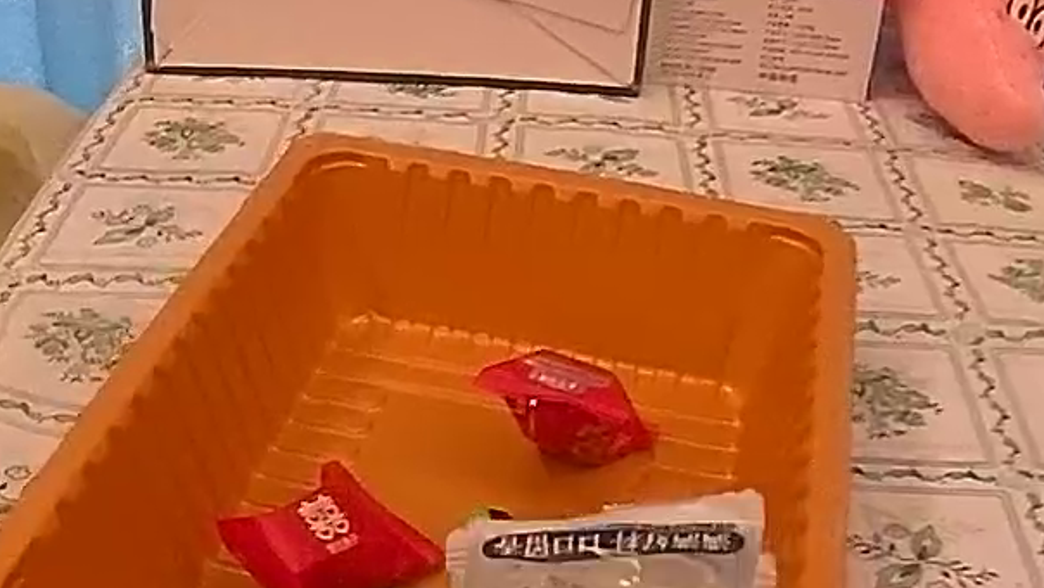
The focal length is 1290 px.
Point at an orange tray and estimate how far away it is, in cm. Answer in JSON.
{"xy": [339, 319], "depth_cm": 48.8}
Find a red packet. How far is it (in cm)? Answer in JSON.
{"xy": [320, 552], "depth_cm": 35.9}
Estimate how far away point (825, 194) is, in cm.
61.8
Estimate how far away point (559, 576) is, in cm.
16.2
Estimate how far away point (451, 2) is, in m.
0.646
